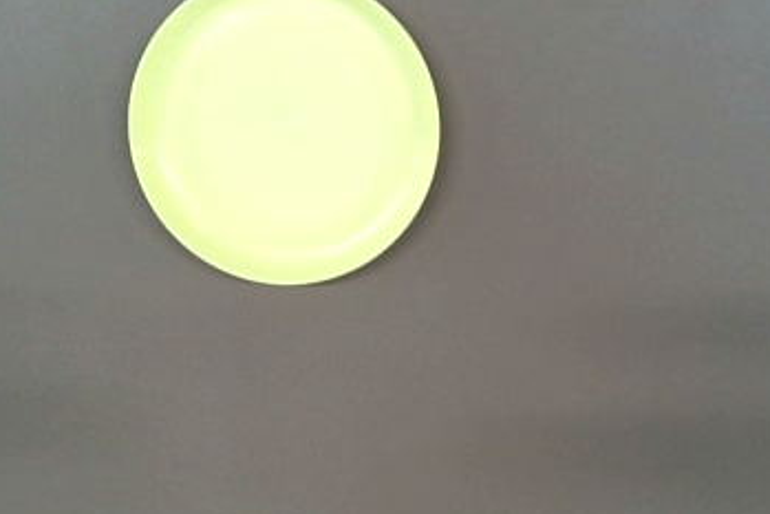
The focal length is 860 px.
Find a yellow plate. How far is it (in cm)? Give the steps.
Position in the image: (281, 111)
Opposite edges: (129, 126), (437, 126)
Size in pixels = 437 - 129 = 308 px
Physical size ~ 18.2 cm
Depth = focal length * physical size / size in pixels = 860 * 18.2 / 308 = 50.8 cm
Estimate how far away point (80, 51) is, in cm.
50.9
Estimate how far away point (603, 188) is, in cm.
51.9
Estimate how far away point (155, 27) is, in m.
0.504
